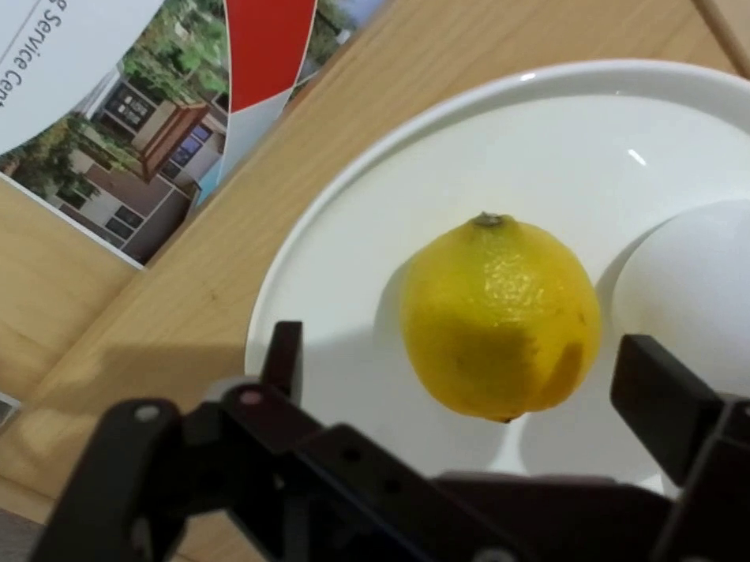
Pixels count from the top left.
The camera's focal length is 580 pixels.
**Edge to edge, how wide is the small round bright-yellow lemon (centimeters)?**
7 centimeters

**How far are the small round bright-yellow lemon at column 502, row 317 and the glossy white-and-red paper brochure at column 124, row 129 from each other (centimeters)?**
17 centimeters

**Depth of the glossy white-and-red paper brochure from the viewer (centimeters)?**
24 centimeters

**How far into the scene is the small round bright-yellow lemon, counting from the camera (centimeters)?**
19 centimeters

